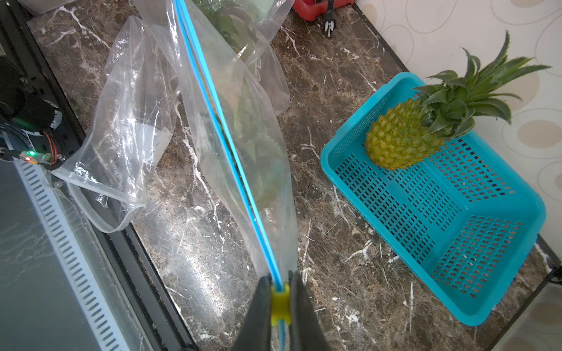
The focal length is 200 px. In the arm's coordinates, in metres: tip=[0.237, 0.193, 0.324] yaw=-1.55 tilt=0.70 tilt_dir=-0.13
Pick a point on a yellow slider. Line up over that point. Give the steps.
Yellow slider: at (279, 304)
Spot straight below the gripper: (281, 286)
Error right in the picture ≈ -0.002 m
Error up in the picture ≈ -0.004 m
Picture right, in the arm's axes = (cos(yaw), sin(yaw)) = (cos(-1.55), sin(-1.55)) = (0.021, -1.000)
Picture up, in the arm's axes = (-sin(yaw), cos(yaw)) = (1.000, 0.021)
Move = error right × picture right + error up × picture up = -0.002 × (0.021, -1.000) + (-0.004) × (1.000, 0.021) = (-0.004, 0.002) m
Goal = tip + move = (0.237, 0.193) + (-0.004, 0.002) = (0.233, 0.195) m
Length of the move = √((-0.004)² + 0.002²) = 0.004 m
Already lined up (within 0.02 m)? 0.004 < 0.02, so yes
